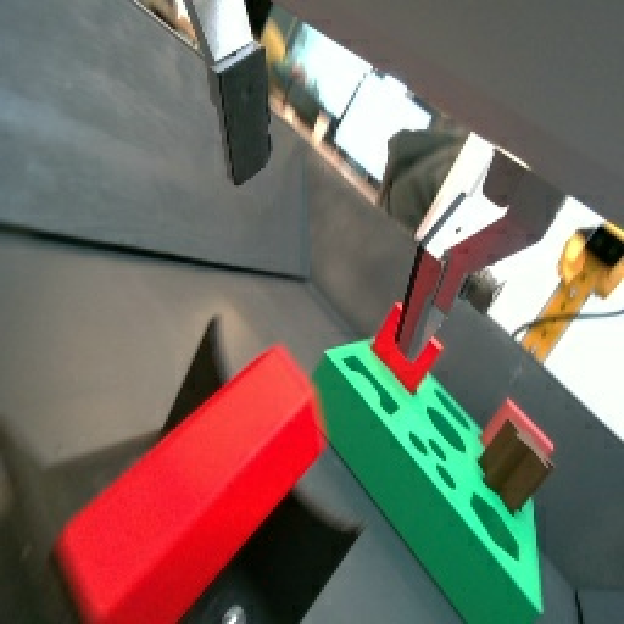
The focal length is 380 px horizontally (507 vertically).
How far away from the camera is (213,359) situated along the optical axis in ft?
0.721

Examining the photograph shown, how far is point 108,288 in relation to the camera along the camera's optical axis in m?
0.315

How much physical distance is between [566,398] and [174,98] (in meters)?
0.575

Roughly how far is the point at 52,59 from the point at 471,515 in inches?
18.08

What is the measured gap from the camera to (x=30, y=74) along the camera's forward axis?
304 mm

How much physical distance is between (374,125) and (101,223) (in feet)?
3.834

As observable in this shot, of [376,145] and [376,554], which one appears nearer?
[376,554]

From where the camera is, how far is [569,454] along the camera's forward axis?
1.621ft

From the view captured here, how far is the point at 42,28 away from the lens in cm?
31.7

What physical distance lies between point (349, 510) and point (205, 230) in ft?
0.950

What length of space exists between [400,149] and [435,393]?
2.258 feet

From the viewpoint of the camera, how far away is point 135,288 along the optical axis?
339 mm

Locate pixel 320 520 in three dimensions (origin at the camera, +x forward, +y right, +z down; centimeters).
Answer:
(18.5, 0.8, 7.7)

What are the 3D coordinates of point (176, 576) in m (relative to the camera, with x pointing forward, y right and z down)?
(0.137, -0.047, 0.072)

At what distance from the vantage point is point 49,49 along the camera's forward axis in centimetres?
32.0

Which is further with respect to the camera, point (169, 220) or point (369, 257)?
point (369, 257)

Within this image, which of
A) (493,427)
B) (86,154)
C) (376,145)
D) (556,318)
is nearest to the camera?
(86,154)

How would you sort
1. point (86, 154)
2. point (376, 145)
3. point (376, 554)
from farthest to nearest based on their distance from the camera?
point (376, 145) > point (86, 154) > point (376, 554)

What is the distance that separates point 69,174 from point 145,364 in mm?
149

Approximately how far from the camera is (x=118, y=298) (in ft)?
1.031

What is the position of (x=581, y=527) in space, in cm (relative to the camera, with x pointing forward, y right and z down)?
(47.9, 35.1, 20.6)

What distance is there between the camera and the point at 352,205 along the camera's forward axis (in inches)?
25.70

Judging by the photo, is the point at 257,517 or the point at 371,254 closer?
the point at 257,517
